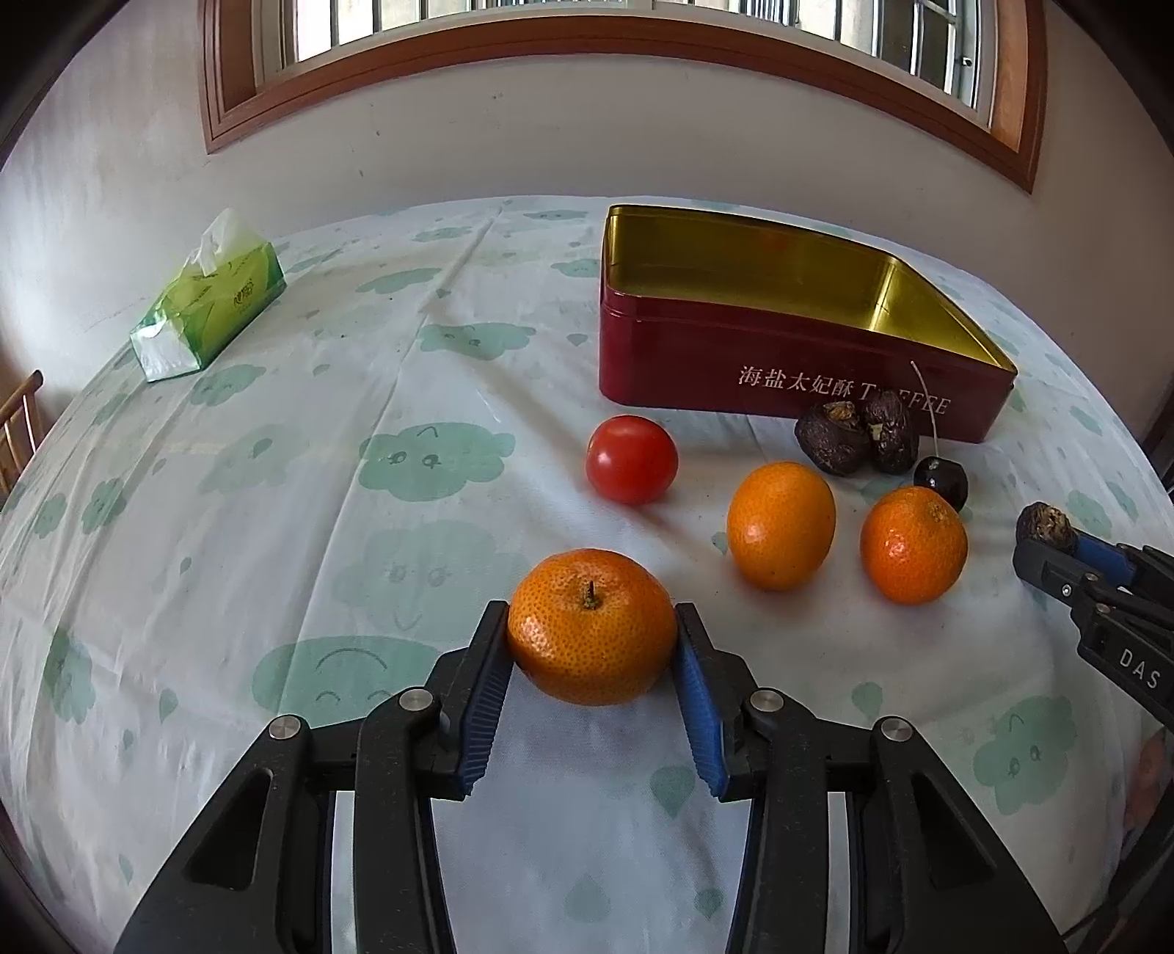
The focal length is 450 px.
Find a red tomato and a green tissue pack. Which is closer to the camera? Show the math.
Red tomato: pixel (629, 452), depth ≈ 14.3 cm
Green tissue pack: pixel (230, 279), depth ≈ 24.6 cm
Depths: 14.3 < 24.6
Answer: red tomato
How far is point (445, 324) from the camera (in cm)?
24.5
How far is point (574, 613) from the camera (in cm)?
9.8
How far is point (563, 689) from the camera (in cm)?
9.7
